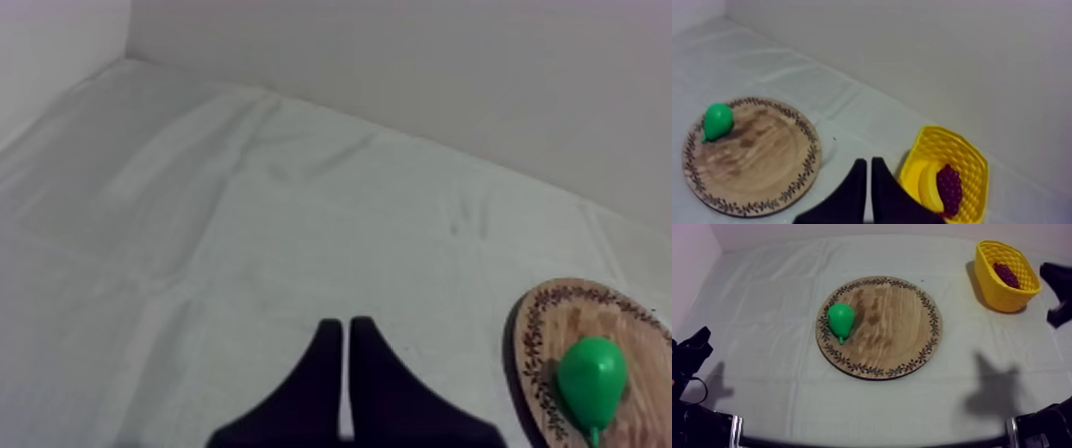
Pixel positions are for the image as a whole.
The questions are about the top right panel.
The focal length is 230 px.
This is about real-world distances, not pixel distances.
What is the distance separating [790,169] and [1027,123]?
626 mm

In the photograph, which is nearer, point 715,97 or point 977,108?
point 715,97

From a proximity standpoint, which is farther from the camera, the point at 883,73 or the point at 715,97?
the point at 883,73

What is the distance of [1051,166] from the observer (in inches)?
23.41

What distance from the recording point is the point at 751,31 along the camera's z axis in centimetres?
75.2

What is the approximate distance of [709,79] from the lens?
52.1 cm

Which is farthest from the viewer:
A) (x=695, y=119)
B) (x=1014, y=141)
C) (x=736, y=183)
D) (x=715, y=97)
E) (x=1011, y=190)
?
(x=1014, y=141)

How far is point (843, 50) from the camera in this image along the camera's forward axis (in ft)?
2.240

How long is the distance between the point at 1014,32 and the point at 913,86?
323 millimetres

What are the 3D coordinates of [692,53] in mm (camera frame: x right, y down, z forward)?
(-618, -196, 568)

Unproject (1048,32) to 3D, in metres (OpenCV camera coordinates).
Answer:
(0.424, -0.201, 0.439)

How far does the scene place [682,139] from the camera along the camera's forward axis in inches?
14.59

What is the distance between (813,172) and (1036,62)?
23.20 inches

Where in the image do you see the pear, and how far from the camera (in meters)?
[717, 120], 0.389 meters

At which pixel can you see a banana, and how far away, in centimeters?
[925, 186], 46.4 centimeters

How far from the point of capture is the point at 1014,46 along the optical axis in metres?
0.493

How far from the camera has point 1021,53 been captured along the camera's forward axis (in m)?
0.496

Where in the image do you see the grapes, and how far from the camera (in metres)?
(947,186), 0.460 metres

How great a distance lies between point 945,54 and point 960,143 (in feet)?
0.782

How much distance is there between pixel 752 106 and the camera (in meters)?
0.499
